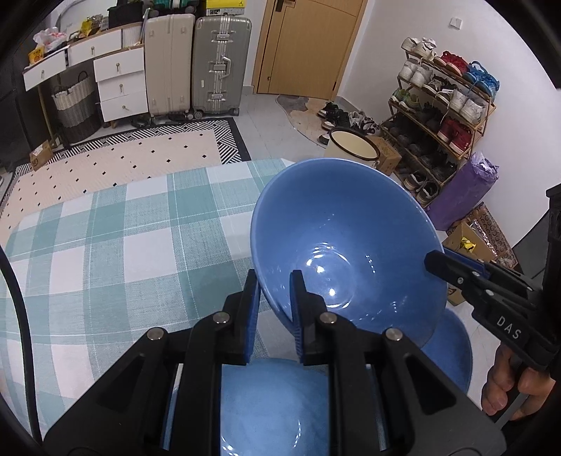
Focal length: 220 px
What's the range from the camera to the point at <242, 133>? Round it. Around 149 centimetres.
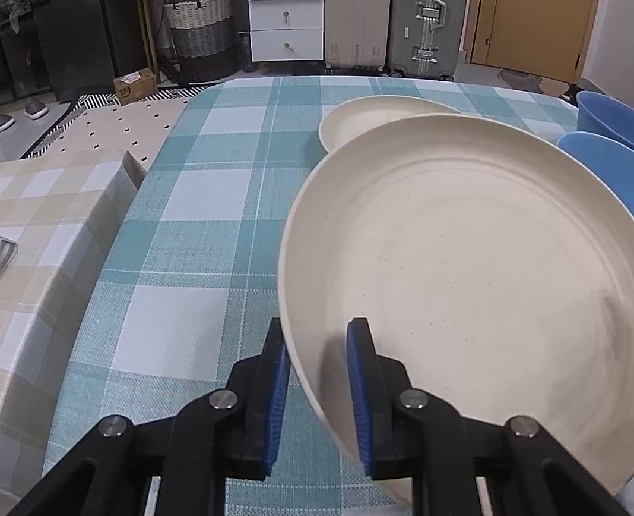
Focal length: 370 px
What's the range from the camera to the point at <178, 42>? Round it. Around 180 centimetres.
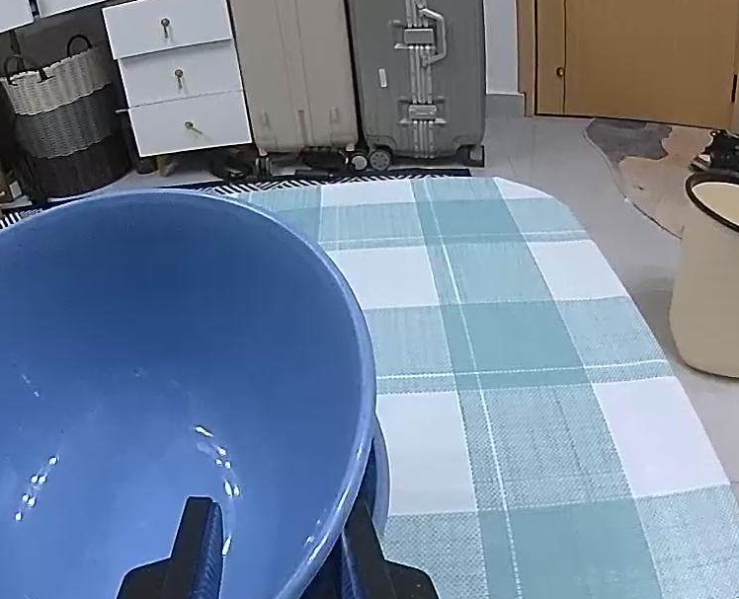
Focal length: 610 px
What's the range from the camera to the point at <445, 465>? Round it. Around 30 centimetres.
